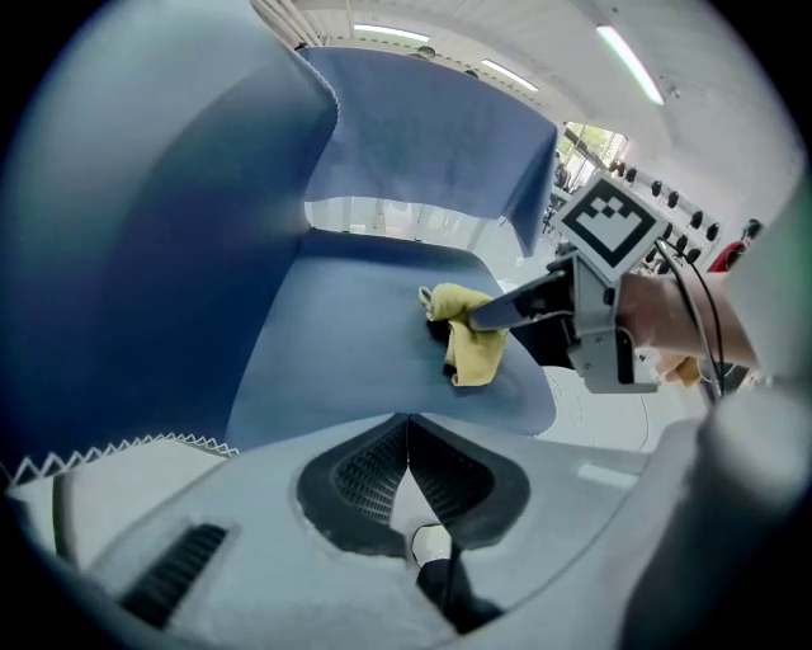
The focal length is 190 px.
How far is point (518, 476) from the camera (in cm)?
4.6
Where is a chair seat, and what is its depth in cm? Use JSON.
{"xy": [345, 348], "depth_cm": 20.2}
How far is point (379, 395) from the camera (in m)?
0.178
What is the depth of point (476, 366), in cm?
20.2
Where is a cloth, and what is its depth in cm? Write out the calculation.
Position in the image: (475, 353)
Edge pixels: (451, 284), (490, 382)
Span in the image = √((490 - 451)² + (382 - 284)²) = 105 px
Real span ≈ 12.3 cm
Depth = focal length × real span / span in the image = 190 × 12.3 / 105 = 22.3 cm
